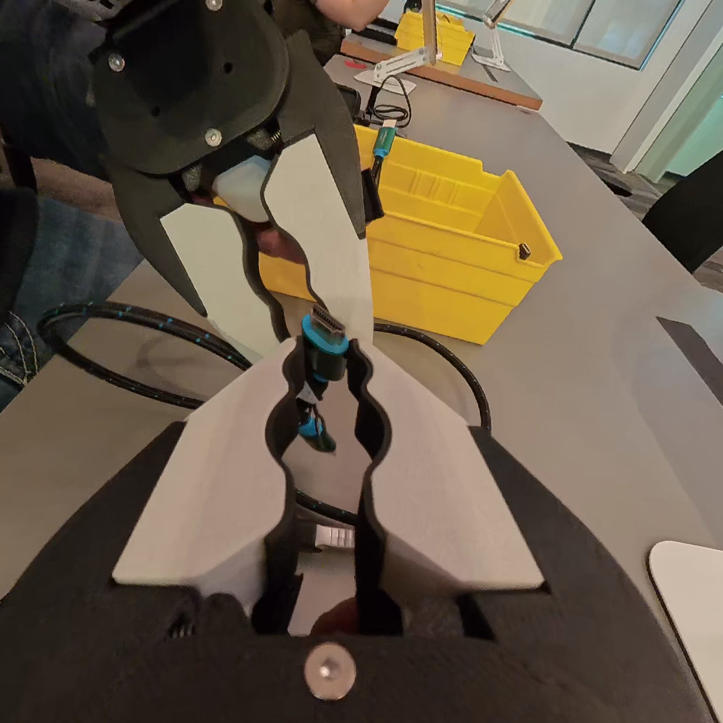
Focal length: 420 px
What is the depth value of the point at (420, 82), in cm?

148.6 centimetres

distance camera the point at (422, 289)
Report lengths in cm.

36.8 centimetres

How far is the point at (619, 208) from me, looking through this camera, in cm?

93.1 centimetres

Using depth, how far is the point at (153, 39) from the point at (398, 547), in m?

0.181 metres

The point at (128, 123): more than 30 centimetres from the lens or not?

nope

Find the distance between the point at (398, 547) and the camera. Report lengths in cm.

6.7 centimetres

